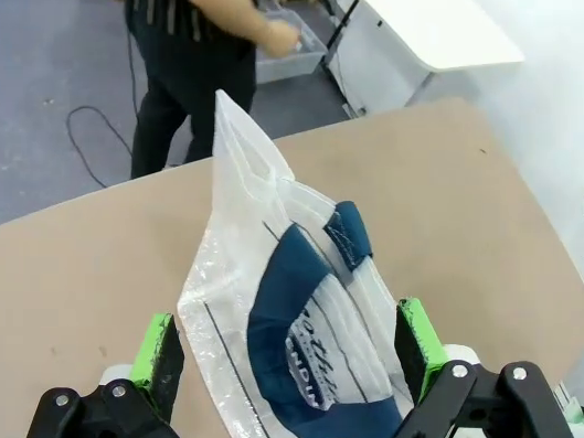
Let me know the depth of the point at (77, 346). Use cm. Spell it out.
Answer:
Thirty-eight centimetres.
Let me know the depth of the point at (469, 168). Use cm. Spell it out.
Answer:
Sixty-nine centimetres.
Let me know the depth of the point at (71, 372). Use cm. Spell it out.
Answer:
Thirty-six centimetres.
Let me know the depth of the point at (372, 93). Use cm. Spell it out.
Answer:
One hundred eighty-three centimetres.
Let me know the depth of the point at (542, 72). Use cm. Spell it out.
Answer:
One hundred nine centimetres.
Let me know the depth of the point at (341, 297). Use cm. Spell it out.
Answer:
Twenty-four centimetres.
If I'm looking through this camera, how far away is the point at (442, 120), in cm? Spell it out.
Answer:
Seventy-three centimetres.
